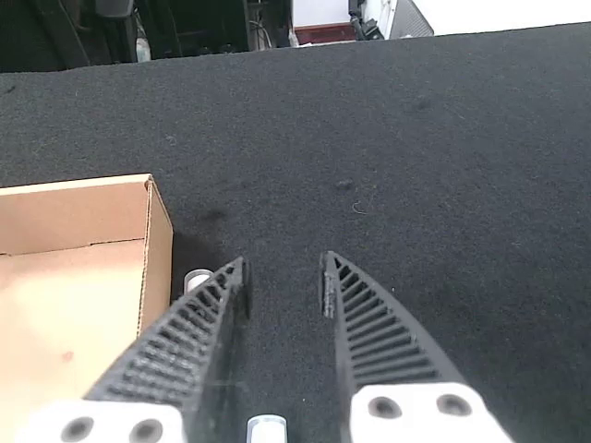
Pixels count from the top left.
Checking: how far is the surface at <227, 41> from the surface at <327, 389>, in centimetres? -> ~147.7 centimetres
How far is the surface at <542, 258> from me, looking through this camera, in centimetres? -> ~24.6 centimetres
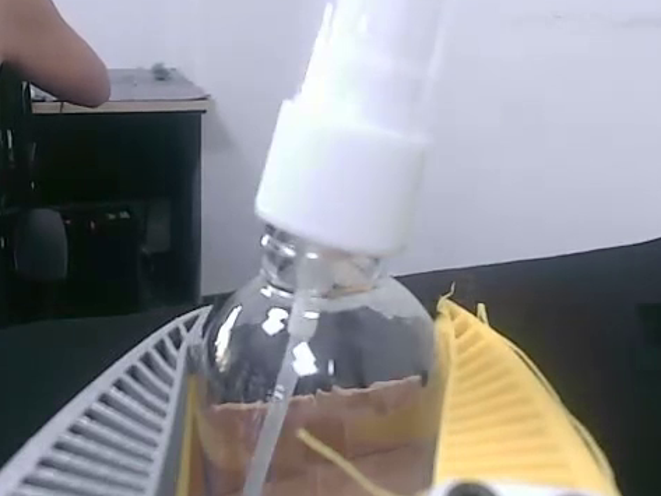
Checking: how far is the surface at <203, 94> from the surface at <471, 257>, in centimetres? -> ~100.9 centimetres
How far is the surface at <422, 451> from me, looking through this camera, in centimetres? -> ~11.1 centimetres
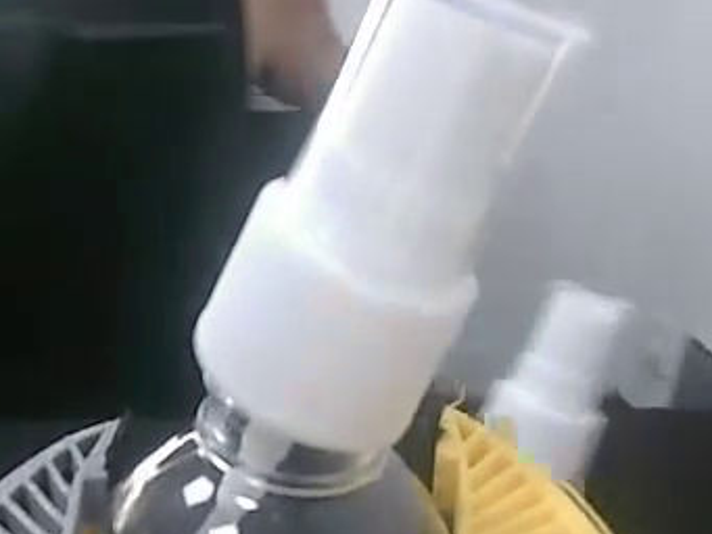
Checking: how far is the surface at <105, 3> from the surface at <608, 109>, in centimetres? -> ~123.4 centimetres
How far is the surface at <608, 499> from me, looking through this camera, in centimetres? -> ~43.5 centimetres
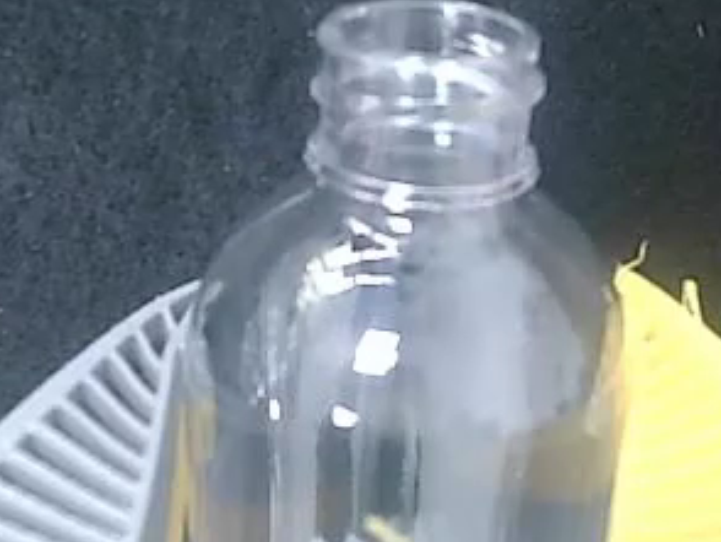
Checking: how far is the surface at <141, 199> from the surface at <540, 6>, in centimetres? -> ~6.3 centimetres
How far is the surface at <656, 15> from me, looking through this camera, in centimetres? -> ~15.3 centimetres
